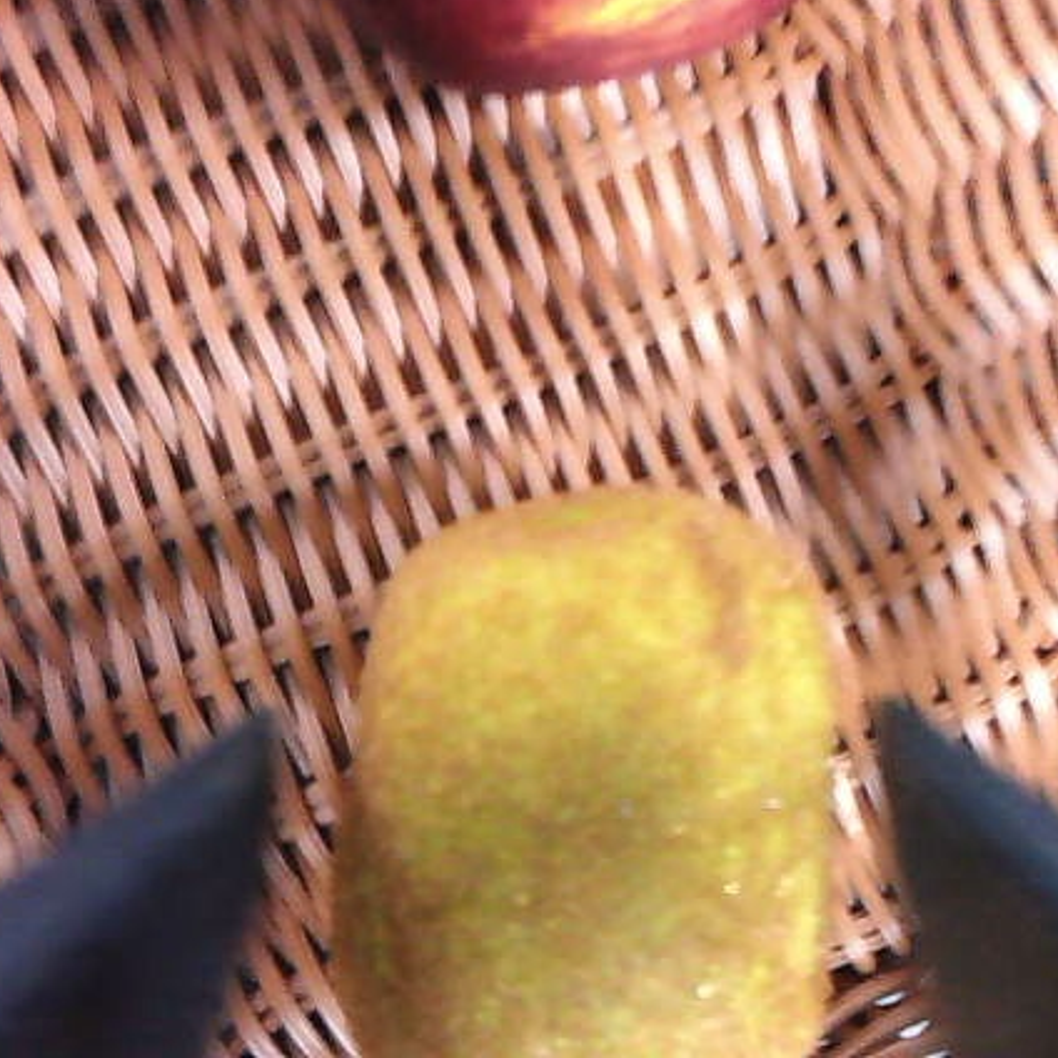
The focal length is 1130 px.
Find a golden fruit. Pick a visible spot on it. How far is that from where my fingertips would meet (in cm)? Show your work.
Where the fingertips would meet: pixel (589, 733), depth ≈ 12.3 cm
Golden fruit: pixel (587, 772), depth ≈ 10.1 cm
Ahead = object depth − fingertip depth = 10.1 − 12.3 = -2.2 cm
Right of the fingertips ≈ 0.0 cm
Down from the fingertips ≈ -0.2 cm
Distance = √(ahead² + right² + down²) = √((-2.2)² + 0.0² + (-0.2)²) = 2.2 cm
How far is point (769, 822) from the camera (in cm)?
10.3
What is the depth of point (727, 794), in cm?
10.2
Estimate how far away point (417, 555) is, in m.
0.11
